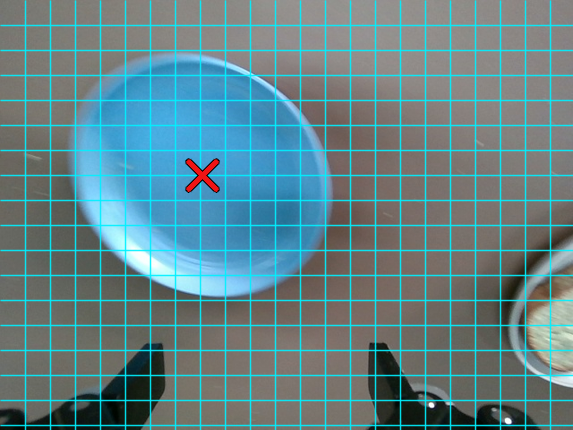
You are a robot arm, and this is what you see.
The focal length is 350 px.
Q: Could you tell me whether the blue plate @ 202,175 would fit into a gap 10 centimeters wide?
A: no
